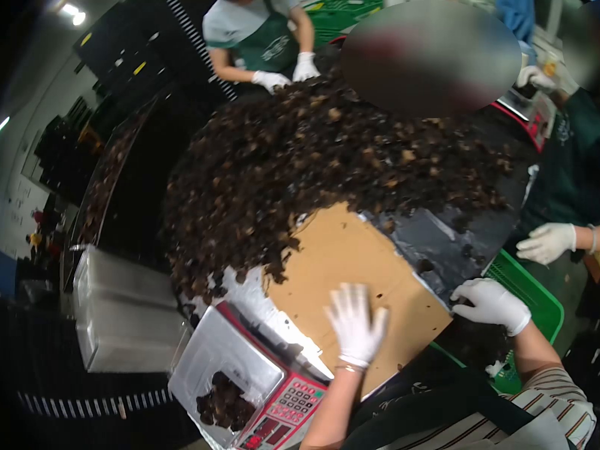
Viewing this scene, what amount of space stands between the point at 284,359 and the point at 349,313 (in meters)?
0.185

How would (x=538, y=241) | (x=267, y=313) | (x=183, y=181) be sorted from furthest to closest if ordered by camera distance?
(x=183, y=181)
(x=267, y=313)
(x=538, y=241)

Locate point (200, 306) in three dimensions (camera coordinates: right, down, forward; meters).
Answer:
(-0.274, 0.215, 0.553)

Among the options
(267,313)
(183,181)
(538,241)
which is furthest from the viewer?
(183,181)

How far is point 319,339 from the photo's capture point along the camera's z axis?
44.0 centimetres

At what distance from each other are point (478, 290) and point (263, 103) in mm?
669

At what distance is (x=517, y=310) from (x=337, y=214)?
42.0 cm

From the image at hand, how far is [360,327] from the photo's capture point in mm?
362

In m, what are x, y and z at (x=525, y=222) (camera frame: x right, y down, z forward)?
(0.651, -0.015, 0.431)

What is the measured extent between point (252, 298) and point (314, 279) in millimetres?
159

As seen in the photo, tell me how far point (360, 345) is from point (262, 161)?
484 mm

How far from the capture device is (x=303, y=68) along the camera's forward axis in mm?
696

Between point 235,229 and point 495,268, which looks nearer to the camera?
point 235,229

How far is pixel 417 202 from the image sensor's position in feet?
1.536

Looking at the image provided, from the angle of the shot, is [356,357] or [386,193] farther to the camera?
[386,193]

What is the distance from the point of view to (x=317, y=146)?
52.0cm

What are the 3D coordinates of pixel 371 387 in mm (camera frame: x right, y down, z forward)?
(131, 328, 362)

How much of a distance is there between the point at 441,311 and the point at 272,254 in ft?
1.278

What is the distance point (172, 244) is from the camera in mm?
610

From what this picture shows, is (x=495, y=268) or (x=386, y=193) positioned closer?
(x=386, y=193)

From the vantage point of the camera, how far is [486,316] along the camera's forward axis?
0.796ft

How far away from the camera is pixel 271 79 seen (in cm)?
71.1

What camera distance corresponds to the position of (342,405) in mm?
292
